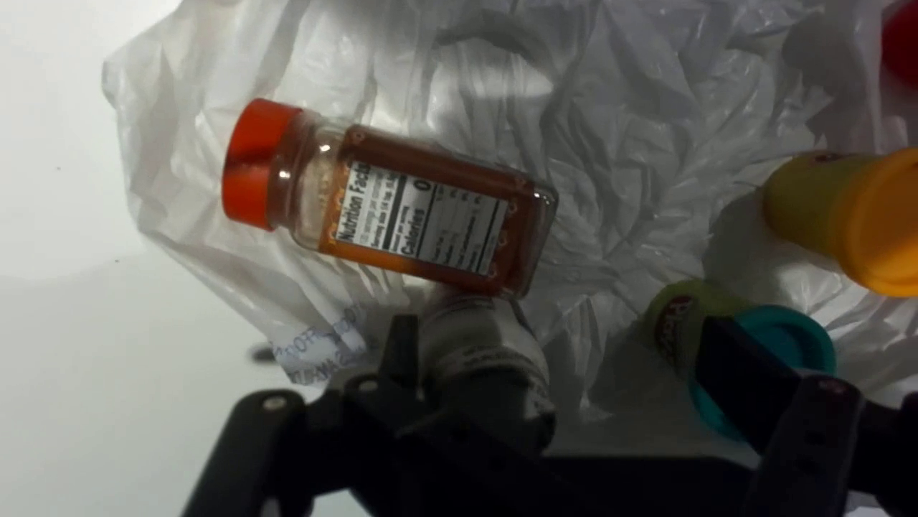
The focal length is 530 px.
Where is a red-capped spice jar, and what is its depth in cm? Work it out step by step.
Location: (423, 209)
Endpoints: (225, 159), (544, 242)
Apparent span = sqrt((544 - 225)^2 + (242 - 159)^2) = 330 px
Actual span: about 10.7 cm
Depth = focal length * actual span / apparent span = 530 * 10.7 / 330 = 17.2 cm
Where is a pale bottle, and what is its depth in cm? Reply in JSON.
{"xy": [480, 345], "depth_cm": 15.8}
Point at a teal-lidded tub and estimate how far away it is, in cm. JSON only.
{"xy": [789, 337], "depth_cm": 18.7}
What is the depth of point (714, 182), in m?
0.209
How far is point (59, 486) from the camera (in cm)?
24.3
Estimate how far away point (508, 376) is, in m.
0.151
